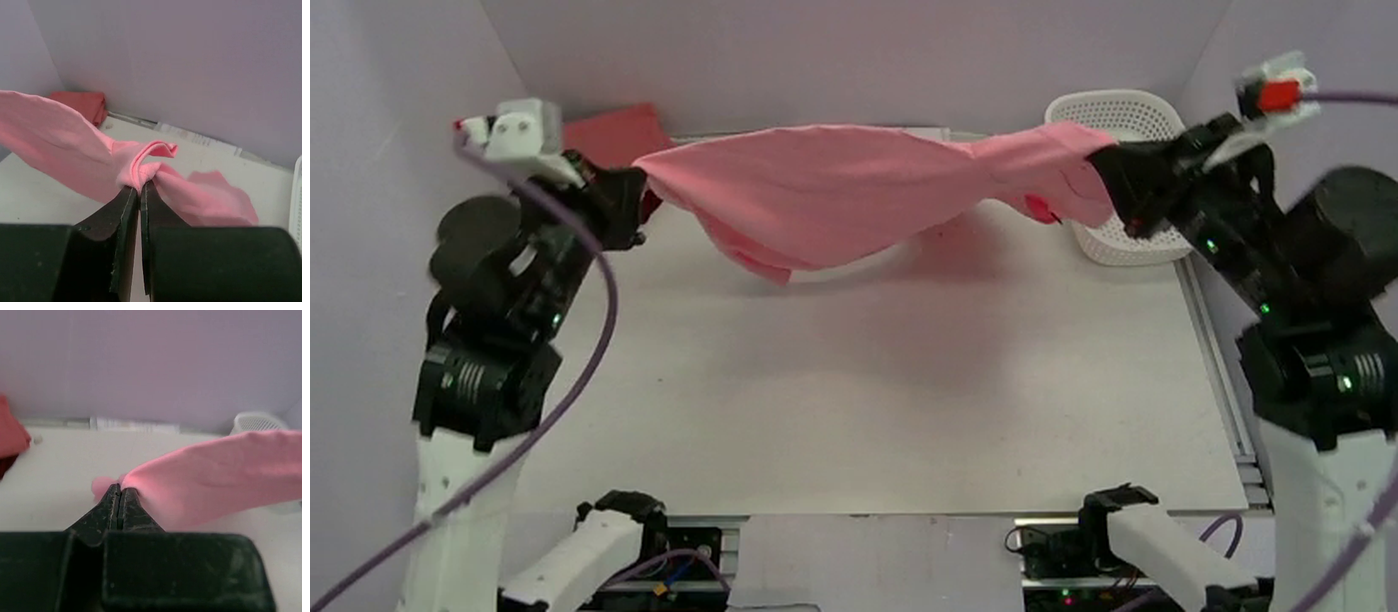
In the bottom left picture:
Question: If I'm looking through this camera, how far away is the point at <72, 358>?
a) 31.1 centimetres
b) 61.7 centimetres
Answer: b

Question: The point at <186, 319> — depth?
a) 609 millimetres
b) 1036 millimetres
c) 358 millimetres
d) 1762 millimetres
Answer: a

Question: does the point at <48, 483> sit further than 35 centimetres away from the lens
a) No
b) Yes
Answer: b

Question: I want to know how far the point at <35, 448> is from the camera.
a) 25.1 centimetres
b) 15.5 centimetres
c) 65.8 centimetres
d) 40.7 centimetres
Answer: c

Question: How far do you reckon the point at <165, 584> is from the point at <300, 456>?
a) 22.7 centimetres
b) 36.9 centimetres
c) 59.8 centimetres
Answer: a

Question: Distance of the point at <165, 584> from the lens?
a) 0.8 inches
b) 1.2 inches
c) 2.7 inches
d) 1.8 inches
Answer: b

